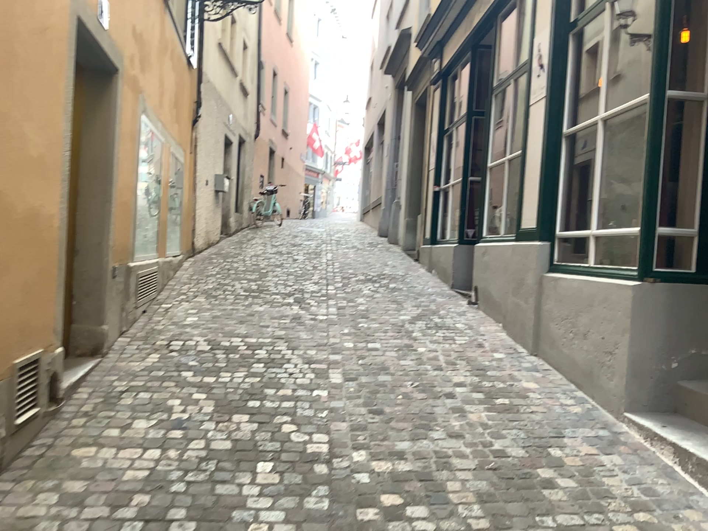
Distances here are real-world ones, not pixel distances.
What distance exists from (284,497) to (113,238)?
8.19ft

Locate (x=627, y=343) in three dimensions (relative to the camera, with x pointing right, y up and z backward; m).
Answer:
(1.51, -0.42, -3.20)

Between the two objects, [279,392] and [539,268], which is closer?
[279,392]

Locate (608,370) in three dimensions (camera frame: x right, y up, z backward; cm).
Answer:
(148, -60, -335)

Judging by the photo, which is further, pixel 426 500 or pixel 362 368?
pixel 362 368

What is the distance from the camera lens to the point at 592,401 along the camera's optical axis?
11.4 ft

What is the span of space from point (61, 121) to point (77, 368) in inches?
67.1

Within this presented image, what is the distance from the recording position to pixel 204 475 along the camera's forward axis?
250 cm

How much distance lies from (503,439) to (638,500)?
69 cm

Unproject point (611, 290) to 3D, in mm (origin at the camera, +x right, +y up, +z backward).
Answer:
(1494, -140, -3355)

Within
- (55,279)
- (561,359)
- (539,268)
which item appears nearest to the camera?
(55,279)

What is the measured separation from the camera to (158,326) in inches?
195

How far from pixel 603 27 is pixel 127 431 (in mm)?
3963

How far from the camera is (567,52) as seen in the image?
4.29 m

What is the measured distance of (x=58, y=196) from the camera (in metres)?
2.82

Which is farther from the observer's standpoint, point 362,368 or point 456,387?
point 362,368

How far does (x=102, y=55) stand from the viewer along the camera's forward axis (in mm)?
3791

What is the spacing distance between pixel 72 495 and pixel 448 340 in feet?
10.1

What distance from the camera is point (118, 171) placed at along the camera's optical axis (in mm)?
4129

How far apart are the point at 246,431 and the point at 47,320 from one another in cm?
111

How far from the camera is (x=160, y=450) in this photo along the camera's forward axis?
8.89 ft

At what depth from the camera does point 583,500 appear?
2404 mm

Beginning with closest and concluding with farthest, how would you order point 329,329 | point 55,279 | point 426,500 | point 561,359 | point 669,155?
point 426,500, point 55,279, point 669,155, point 561,359, point 329,329
